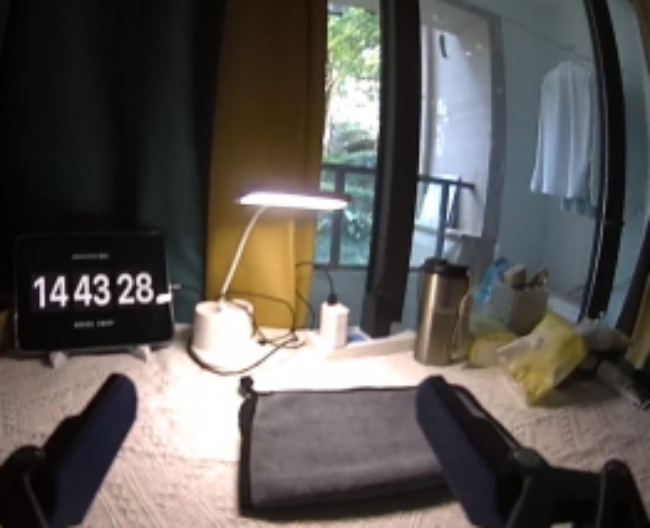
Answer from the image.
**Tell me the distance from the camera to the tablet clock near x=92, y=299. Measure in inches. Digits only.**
18

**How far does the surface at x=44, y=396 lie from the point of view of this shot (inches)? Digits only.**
13

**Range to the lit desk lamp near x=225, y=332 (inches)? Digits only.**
21

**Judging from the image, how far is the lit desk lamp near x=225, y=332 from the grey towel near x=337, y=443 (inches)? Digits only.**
10

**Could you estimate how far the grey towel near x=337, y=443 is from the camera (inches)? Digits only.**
14

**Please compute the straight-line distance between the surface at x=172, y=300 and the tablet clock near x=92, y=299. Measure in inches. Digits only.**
6

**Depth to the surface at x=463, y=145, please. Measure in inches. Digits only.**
98

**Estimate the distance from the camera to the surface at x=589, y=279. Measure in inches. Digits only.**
41

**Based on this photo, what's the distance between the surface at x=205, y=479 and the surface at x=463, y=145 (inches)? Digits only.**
107

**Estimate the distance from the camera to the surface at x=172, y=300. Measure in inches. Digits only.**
23

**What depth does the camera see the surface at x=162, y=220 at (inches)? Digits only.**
22

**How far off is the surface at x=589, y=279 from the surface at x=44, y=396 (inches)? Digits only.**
57

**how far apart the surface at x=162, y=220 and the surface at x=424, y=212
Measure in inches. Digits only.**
93

